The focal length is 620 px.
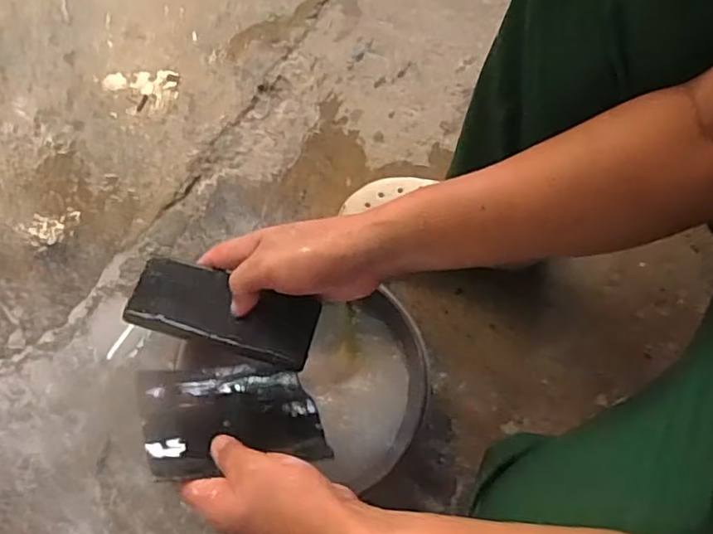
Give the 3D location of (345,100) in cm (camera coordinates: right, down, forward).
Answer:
(-1.7, -24.6, 91.5)

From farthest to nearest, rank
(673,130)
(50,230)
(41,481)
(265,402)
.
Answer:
1. (50,230)
2. (41,481)
3. (265,402)
4. (673,130)

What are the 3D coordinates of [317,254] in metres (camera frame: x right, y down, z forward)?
(-0.027, -0.008, 0.423)

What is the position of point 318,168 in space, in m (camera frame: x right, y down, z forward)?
(-0.053, -0.139, 0.875)

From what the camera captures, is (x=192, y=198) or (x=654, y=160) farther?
(x=192, y=198)

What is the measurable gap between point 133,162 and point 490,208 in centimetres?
61.4

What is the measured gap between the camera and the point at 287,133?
89.5 centimetres

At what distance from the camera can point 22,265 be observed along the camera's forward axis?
0.821 metres

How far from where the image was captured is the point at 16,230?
0.833 m

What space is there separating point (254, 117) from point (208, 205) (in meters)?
0.151

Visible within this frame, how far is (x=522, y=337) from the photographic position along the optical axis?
2.736 ft

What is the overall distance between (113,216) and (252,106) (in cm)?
25.2

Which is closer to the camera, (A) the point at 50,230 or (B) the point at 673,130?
(B) the point at 673,130

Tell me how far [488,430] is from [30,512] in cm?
57.4

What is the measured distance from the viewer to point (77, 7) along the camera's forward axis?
95.1 cm

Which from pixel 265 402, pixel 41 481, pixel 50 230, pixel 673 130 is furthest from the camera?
pixel 50 230

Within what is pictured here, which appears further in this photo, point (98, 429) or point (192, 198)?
point (192, 198)

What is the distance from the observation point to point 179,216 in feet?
2.797

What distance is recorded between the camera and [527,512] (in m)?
0.512

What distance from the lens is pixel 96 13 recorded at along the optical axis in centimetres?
95.4

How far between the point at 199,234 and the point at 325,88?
0.941 ft

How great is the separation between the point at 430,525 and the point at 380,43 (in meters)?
0.739

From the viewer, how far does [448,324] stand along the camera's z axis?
2.746 feet
